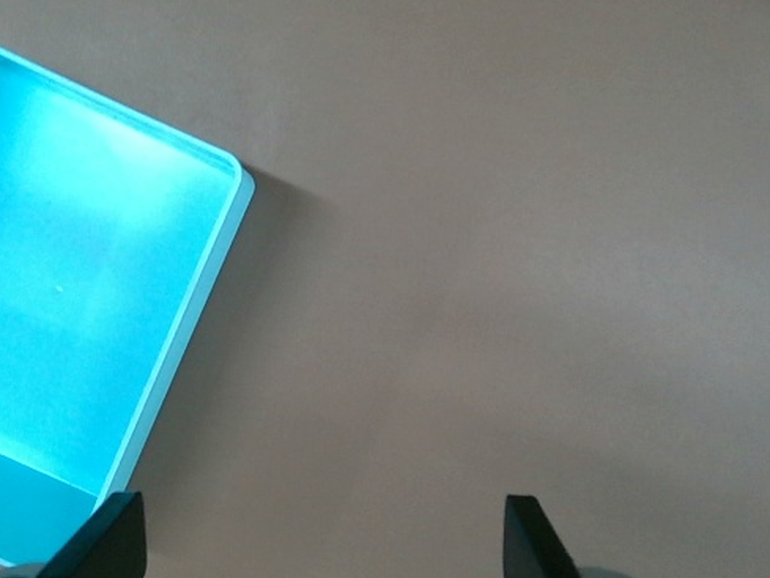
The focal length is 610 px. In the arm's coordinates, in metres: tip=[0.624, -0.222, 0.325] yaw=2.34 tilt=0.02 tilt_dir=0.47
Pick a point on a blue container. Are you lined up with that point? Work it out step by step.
Blue container: pixel (44, 232)
Where the gripper would land: (352, 331)
Gap right in the image ≈ -0.245 m
Gap up in the image ≈ 0.084 m
Image right, in the arm's axes = (cos(yaw), sin(yaw)) = (cos(2.34), sin(2.34)) = (-0.696, 0.718)
Image up, in the arm's axes = (-sin(yaw), cos(yaw)) = (-0.718, -0.696)
Move = gap right * image right + gap up * image up = -0.245 * (-0.696, 0.718) + 0.084 * (-0.718, -0.696) = (0.110, -0.234) m
Target = tip + move = (0.624, -0.222) + (0.110, -0.234) = (0.734, -0.456) m
Length of the move = sqrt(0.110^2 + (-0.234)^2) = 0.259 m
Lined up (within 0.02 m)? 0.259 >= 0.02, so no
